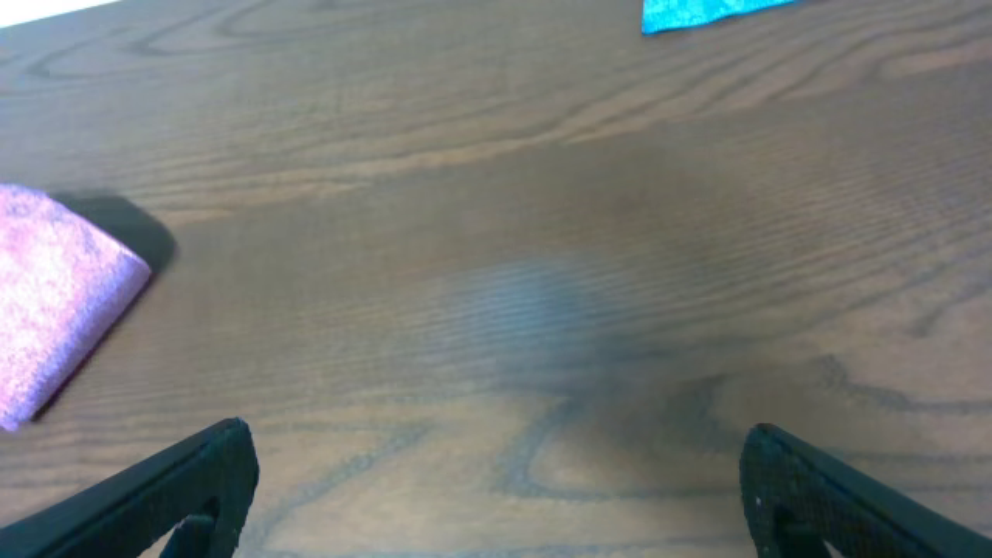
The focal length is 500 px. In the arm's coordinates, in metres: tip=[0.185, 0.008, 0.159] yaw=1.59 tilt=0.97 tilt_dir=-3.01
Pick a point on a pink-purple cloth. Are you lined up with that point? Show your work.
Pink-purple cloth: pixel (73, 276)
Where the gripper would land if lowered straight down: (551, 529)
Error right in the picture: about -0.287 m
Error up in the picture: about 0.138 m
Picture right, in the arm's axes = (cos(yaw), sin(yaw)) = (cos(1.59), sin(1.59)) = (-0.019, 1.000)
Picture up, in the arm's axes = (-sin(yaw), cos(yaw)) = (-1.000, -0.019)
Move = error right * picture right + error up * picture up = -0.287 * (-0.019, 1.000) + 0.138 * (-1.000, -0.019) = (-0.133, -0.290) m
New position = tip + move = (0.185, 0.008) + (-0.133, -0.290) = (0.052, -0.282) m
Length of the move = sqrt((-0.133)^2 + (-0.290)^2) = 0.319 m
Lined up (within 0.02 m)? 0.319 >= 0.02, so no
